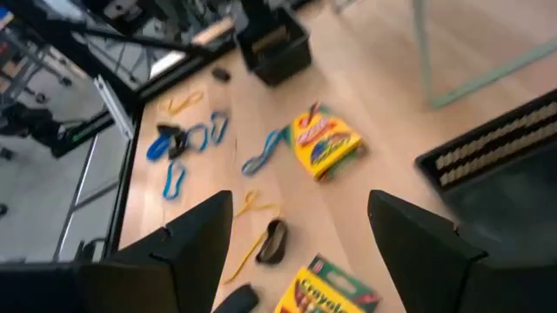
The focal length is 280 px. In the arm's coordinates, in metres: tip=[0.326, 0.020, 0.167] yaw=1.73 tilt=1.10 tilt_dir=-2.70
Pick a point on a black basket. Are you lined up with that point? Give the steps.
Black basket: at (490, 170)
Where the gripper would land if lowered straight down: (392, 297)
Error right in the image ≈ 0.111 m
Error up in the image ≈ 0.096 m
Image right, in the arm's axes = (cos(yaw), sin(yaw)) = (cos(1.73), sin(1.73)) = (-0.159, 0.987)
Image up, in the arm's axes = (-sin(yaw), cos(yaw)) = (-0.987, -0.159)
Move = error right · image right + error up · image up = 0.111 · (-0.159, 0.987) + 0.096 · (-0.987, -0.159) = (-0.112, 0.094) m
Goal = tip + move = (0.326, 0.020) + (-0.112, 0.094) = (0.214, 0.114) m
Distance to move = √((-0.112)² + 0.094²) = 0.146 m
Lined up (within 0.02 m)? 0.146 ≥ 0.02, so no
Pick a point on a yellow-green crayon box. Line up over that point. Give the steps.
Yellow-green crayon box: at (322, 138)
Where the gripper would land if lowered straight down: (392, 297)
Error right in the image ≈ -0.040 m
Error up in the image ≈ 0.185 m
Image right, in the arm's axes = (cos(yaw), sin(yaw)) = (cos(1.73), sin(1.73)) = (-0.159, 0.987)
Image up, in the arm's axes = (-sin(yaw), cos(yaw)) = (-0.987, -0.159)
Move = error right · image right + error up · image up = -0.040 · (-0.159, 0.987) + 0.185 · (-0.987, -0.159) = (-0.176, -0.069) m
Goal = tip + move = (0.326, 0.020) + (-0.176, -0.069) = (0.150, -0.049) m
Distance to move = √((-0.176)² + (-0.069)²) = 0.189 m
Lined up to begin with (within 0.02 m)? 0.189 ≥ 0.02, so no
